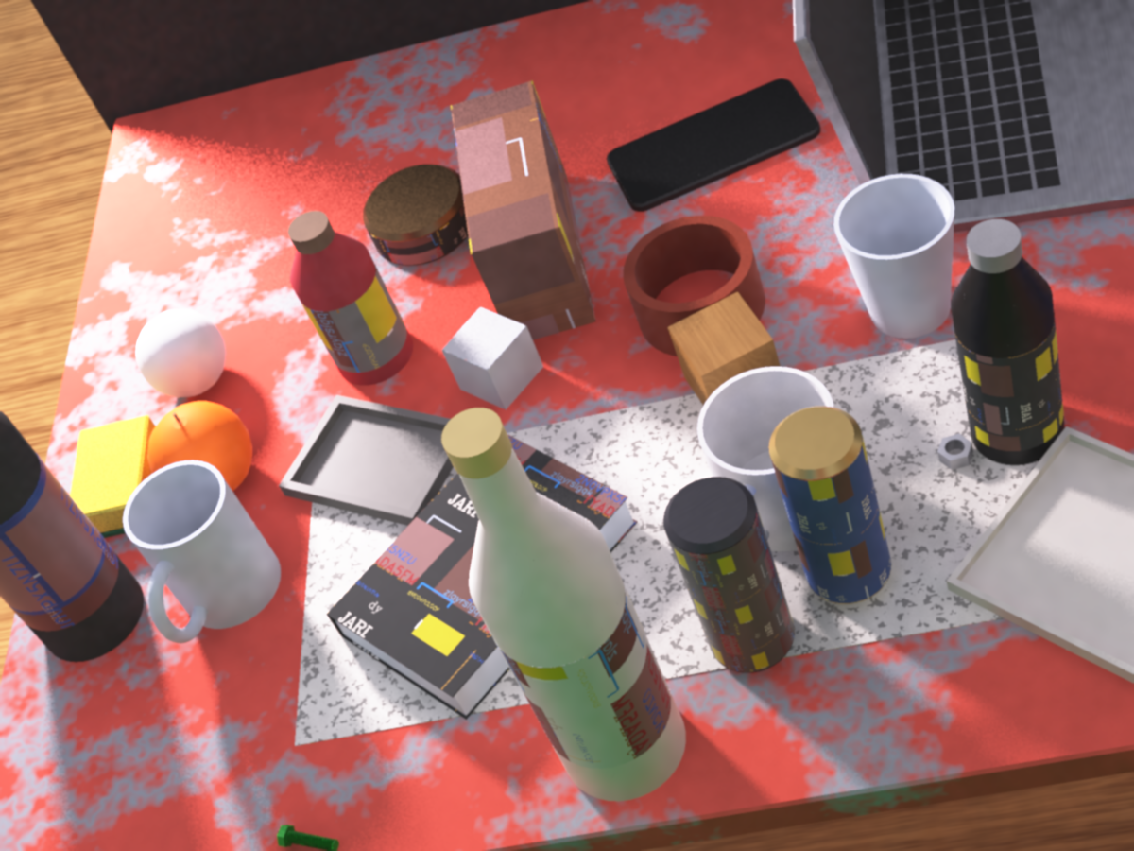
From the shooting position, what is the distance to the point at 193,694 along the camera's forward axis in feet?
3.860

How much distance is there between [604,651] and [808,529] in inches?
6.41

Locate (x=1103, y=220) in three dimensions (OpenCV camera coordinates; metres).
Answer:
(0.370, -0.141, 1.225)

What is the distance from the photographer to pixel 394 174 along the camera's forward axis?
4.623ft

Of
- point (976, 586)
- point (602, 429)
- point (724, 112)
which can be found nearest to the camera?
point (976, 586)

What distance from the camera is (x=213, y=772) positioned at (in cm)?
113.3

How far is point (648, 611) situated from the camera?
1.120 metres

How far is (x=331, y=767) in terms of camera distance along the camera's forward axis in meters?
1.111

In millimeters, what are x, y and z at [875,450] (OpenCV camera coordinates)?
(200, 16, 1152)

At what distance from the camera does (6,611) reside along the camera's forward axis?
221.9cm

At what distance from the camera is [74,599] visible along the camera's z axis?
3.858ft

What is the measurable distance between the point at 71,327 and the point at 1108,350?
1746mm

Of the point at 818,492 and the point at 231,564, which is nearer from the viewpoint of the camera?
the point at 818,492

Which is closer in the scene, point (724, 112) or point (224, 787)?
point (224, 787)

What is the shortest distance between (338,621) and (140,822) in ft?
0.578

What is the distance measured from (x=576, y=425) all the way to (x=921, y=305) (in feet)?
0.816

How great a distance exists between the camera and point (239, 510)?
3.846 ft
